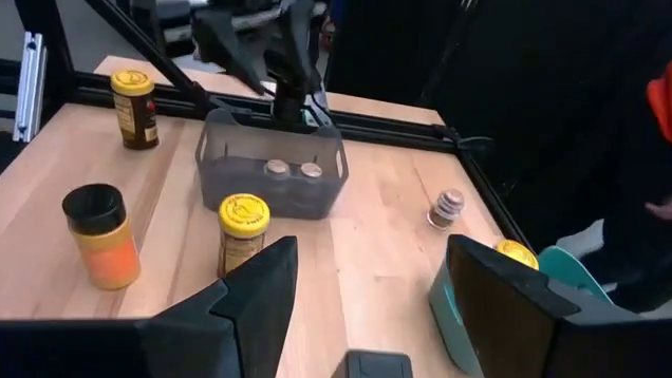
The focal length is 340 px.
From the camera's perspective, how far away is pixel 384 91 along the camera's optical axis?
4.726 feet

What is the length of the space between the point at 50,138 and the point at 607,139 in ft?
5.982

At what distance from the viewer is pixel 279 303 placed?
8.5cm

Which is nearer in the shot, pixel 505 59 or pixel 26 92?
pixel 26 92

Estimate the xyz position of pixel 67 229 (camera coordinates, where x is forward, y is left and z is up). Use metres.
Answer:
(0.389, 0.308, -0.047)

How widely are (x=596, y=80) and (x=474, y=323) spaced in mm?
1598

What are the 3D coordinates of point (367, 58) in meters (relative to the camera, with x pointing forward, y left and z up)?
(1.401, -0.127, 0.534)

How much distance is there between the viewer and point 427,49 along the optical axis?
128.3 centimetres

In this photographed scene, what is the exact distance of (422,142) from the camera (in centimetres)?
71.0

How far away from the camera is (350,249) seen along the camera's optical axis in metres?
0.469

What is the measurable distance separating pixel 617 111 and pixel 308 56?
1.542 meters

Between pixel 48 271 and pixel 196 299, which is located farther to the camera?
pixel 48 271

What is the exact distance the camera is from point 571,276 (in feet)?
1.465

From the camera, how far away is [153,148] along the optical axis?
52.2cm

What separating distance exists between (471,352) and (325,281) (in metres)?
0.178

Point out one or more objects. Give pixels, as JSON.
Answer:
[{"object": "grey tray", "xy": [291, 167]}]

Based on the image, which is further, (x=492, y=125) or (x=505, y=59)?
(x=492, y=125)

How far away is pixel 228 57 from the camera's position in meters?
0.316
